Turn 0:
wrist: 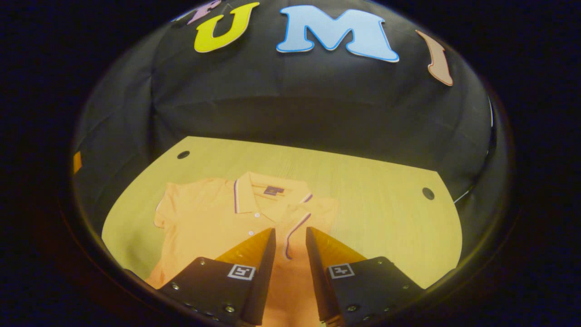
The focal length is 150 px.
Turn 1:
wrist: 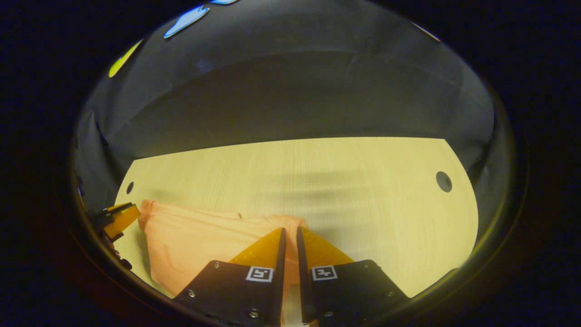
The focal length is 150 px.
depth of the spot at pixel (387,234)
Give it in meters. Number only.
0.15
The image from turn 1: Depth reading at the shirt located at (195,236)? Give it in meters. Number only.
0.17
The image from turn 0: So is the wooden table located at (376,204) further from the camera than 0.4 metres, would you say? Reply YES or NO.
NO
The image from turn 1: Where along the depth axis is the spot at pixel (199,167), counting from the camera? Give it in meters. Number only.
0.28
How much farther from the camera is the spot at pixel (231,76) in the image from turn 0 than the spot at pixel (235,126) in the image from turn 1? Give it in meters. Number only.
0.10
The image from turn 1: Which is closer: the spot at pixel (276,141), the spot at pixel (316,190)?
spot at pixel (316,190)
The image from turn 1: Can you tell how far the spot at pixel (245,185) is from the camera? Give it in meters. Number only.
0.24
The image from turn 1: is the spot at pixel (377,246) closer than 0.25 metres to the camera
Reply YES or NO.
YES
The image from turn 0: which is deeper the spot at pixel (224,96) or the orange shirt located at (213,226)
spot at pixel (224,96)
